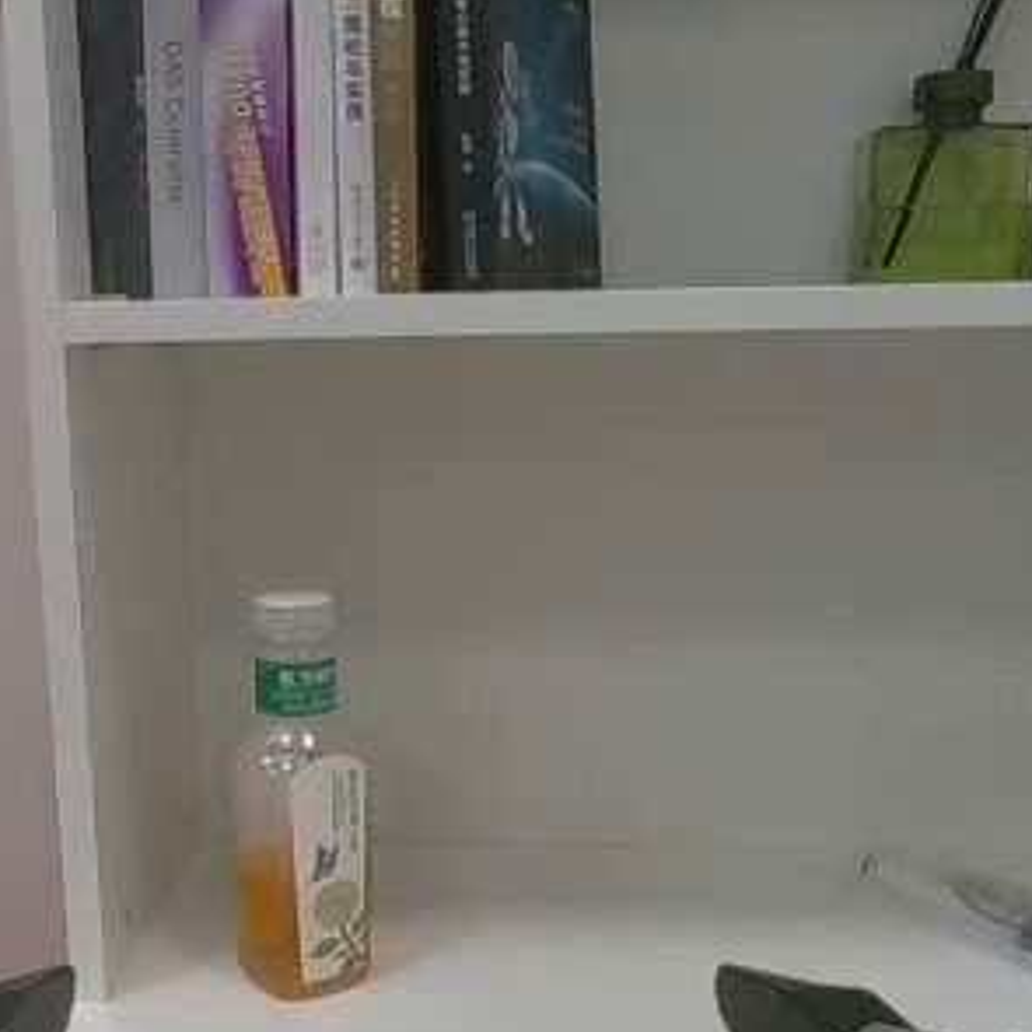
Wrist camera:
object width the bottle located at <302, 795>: 2.5 inches
